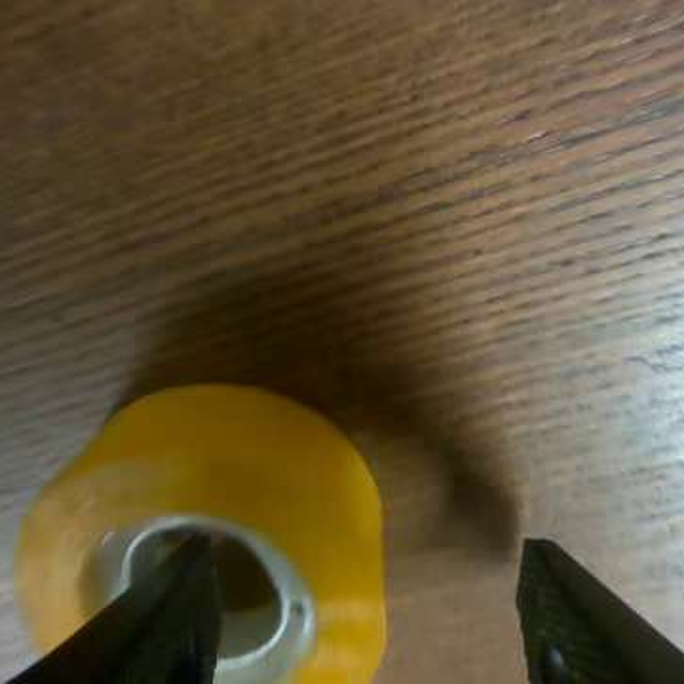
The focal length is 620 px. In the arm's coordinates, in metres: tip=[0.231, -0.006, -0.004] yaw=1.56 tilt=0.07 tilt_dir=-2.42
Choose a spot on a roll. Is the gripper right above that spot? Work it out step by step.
Roll: at (227, 523)
Going straight down, the gripper lands at: (371, 566)
Gap right in the picture ~ -0.017 m
Gap up in the picture ~ 0.016 m
Picture right, in the arm's axes = (cos(yaw), sin(yaw)) = (cos(1.56), sin(1.56)) = (0.011, 1.000)
Picture up, in the arm's axes = (-sin(yaw), cos(yaw)) = (-1.000, 0.011)
Move = gap right * picture right + gap up * picture up = -0.017 * (0.011, 1.000) + 0.016 * (-1.000, 0.011) = (-0.016, -0.017) m
New position = tip + move = (0.231, -0.006) + (-0.016, -0.017) = (0.215, -0.023) m
Distance to move = sqrt((-0.016)**2 + (-0.017)**2) = 0.023 m
Lined up (within 0.02 m)? 0.023 >= 0.02, so no
